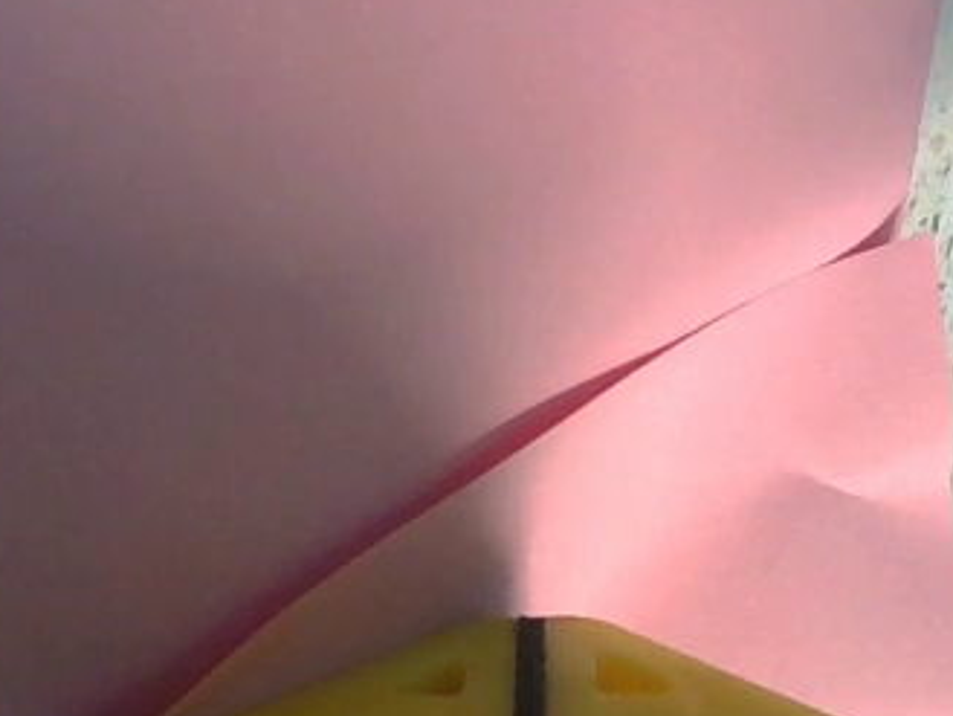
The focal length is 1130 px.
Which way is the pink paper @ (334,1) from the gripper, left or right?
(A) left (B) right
A

